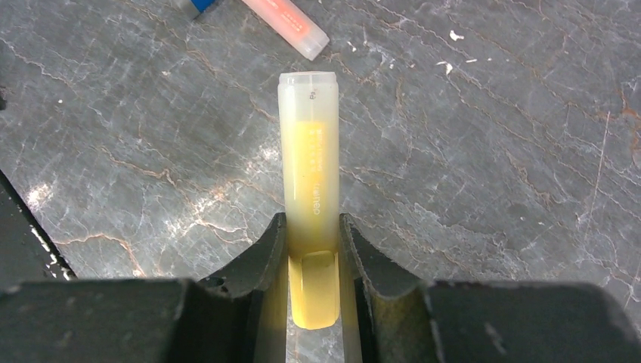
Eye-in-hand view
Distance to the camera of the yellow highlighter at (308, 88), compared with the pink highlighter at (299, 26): closer.
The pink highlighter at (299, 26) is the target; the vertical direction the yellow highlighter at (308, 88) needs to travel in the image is up.
